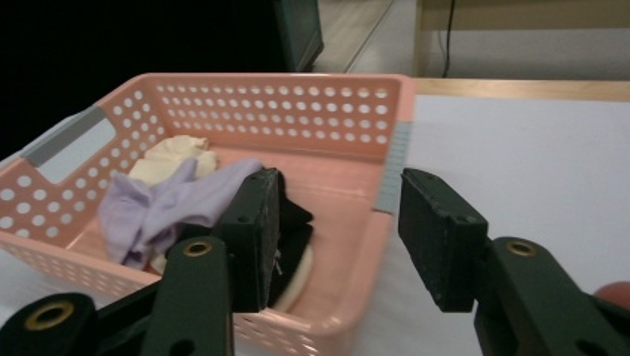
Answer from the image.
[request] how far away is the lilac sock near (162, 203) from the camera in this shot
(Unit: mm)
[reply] ~245 millimetres.
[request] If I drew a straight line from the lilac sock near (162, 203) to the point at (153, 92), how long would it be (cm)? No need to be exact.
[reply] ~17 centimetres.
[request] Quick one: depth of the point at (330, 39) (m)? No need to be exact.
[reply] ~2.34 metres.
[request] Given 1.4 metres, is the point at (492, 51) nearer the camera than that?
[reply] No.
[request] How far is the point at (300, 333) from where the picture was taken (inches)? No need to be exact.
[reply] ~5 inches.
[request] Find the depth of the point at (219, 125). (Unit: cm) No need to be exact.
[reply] ~36 centimetres.
